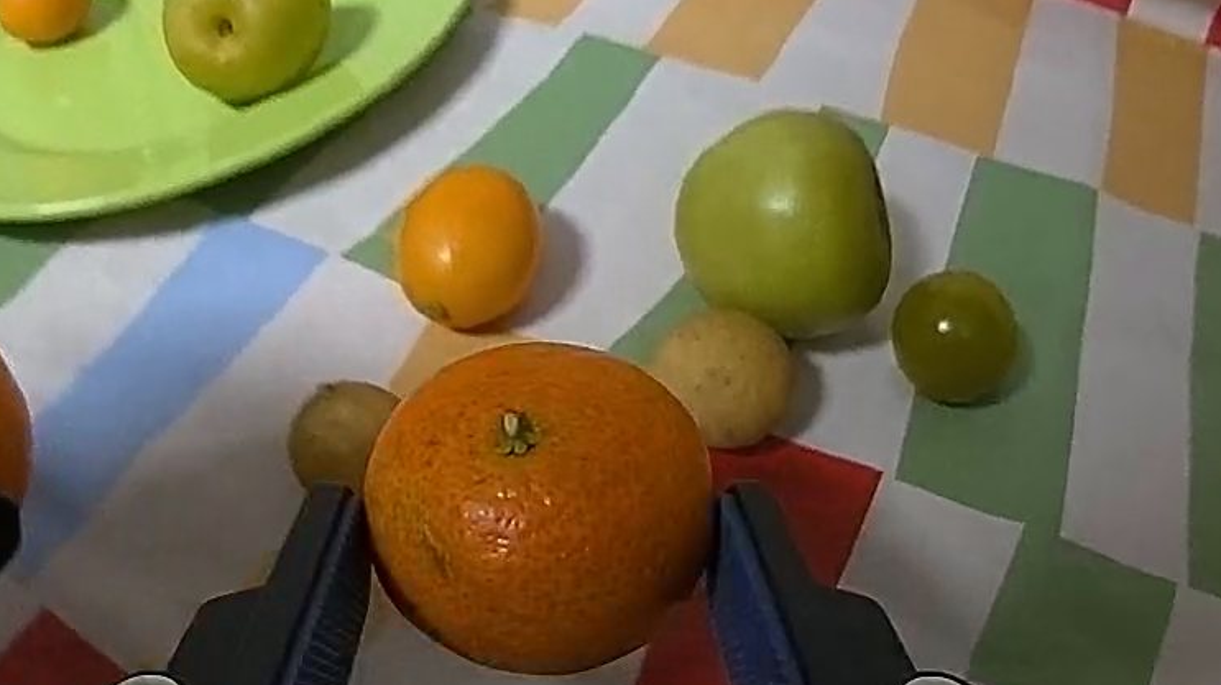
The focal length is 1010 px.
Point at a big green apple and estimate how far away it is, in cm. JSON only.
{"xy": [784, 224], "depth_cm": 19.7}
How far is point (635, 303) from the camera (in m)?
0.235
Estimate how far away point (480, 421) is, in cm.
11.1
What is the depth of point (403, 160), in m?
0.276
